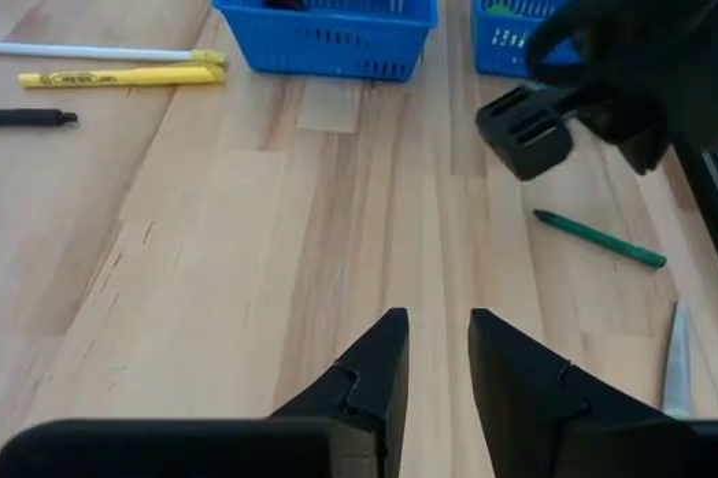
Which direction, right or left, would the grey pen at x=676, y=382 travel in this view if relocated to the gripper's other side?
left
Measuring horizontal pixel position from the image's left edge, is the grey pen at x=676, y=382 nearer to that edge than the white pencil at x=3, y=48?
no
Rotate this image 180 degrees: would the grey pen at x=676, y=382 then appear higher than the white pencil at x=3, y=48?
yes
